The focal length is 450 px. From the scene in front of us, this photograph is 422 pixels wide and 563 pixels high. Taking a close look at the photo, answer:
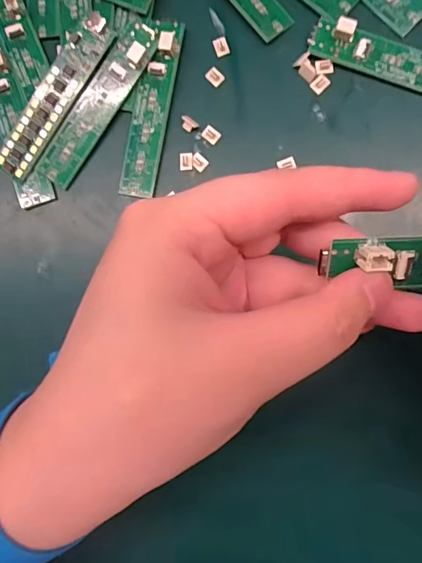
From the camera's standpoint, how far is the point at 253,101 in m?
0.213

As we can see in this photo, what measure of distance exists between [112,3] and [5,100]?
0.069 m

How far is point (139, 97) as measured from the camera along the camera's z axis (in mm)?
212

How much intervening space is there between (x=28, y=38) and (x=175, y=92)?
7.7cm

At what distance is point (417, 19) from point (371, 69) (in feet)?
0.100

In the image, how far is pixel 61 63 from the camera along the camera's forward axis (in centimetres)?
20.6

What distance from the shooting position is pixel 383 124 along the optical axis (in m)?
0.206

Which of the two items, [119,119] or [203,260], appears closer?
[203,260]

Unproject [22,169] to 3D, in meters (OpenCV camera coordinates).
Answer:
(-0.090, -0.054, 0.215)

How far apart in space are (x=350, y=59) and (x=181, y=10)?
0.083 m

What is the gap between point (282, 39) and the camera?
210mm

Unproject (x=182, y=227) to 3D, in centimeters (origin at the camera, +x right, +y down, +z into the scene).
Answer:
(-0.7, -1.4, 11.5)

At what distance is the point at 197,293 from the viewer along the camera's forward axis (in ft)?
0.383

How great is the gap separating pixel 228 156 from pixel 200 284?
112 millimetres

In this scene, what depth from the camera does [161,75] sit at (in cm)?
21.0

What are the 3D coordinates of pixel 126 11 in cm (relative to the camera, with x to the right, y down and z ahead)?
(-4.0, -12.8, 21.2)

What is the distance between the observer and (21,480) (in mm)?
121

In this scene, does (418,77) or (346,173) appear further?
(418,77)

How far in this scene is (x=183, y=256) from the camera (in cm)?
11.6

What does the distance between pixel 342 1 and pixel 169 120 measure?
0.096m

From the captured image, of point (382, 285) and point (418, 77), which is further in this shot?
point (418, 77)
